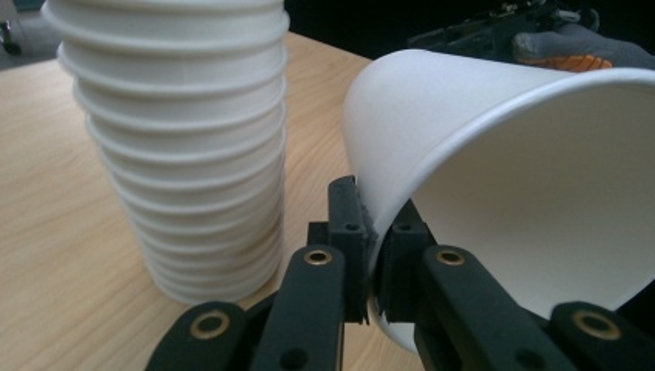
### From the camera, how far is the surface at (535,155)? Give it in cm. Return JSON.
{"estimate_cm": 15.1}

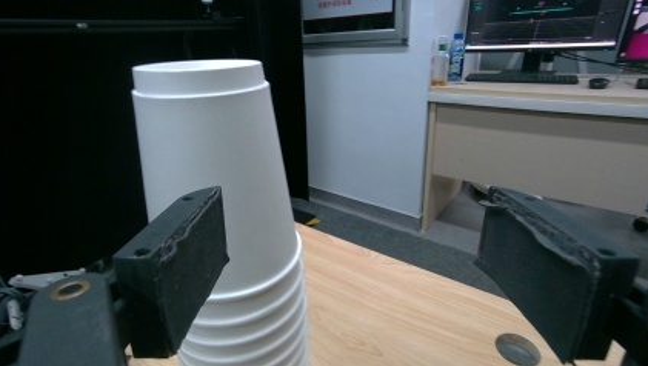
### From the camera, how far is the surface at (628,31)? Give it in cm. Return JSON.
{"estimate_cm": 133.3}

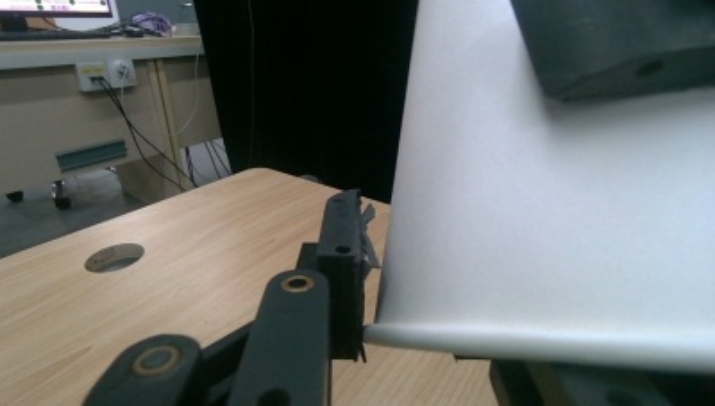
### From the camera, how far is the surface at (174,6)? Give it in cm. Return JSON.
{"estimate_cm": 200.5}

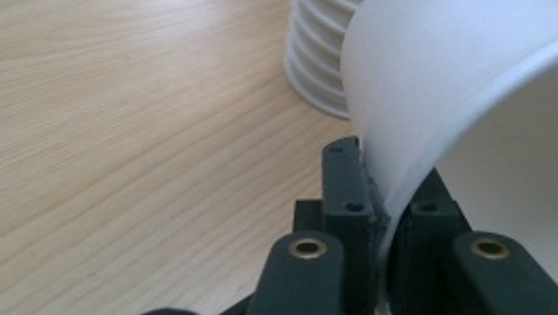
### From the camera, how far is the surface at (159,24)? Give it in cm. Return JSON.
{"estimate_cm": 29.3}

